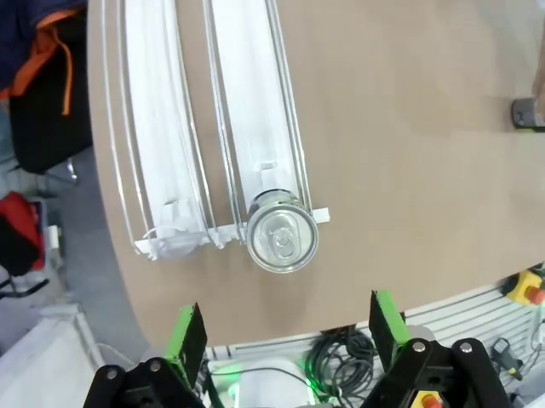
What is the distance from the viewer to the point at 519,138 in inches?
14.79

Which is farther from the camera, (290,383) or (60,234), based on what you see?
(60,234)

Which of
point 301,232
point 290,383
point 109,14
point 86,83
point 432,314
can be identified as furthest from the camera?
point 86,83

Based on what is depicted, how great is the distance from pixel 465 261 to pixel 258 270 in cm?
31.4

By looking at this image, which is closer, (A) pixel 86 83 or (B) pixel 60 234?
(A) pixel 86 83

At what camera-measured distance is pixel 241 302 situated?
0.40 m

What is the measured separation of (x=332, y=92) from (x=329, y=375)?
1.698ft

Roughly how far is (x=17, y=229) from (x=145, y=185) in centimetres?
114.8

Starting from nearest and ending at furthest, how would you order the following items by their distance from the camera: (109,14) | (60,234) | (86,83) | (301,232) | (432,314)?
1. (301,232)
2. (109,14)
3. (432,314)
4. (86,83)
5. (60,234)

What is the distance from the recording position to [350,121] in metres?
0.36

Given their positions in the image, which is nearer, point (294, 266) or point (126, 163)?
point (294, 266)

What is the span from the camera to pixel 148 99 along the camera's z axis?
34.1 centimetres

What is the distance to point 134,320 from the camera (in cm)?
135.3

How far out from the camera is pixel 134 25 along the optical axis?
32.1 centimetres

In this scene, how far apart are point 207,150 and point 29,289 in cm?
157.6

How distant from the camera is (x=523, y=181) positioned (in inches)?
15.32

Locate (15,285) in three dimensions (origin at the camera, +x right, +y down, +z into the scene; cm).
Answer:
(-133.3, 39.4, 116.8)

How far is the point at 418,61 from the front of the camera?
0.35 metres

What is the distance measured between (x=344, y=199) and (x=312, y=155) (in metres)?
0.07

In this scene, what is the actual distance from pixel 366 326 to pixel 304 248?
421 millimetres

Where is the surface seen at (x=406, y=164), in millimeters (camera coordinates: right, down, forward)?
(174, -58, 377)

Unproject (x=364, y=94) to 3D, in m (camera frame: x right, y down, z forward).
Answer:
(0.113, -0.143, 0.359)

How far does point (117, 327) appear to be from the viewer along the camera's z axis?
1.36 m
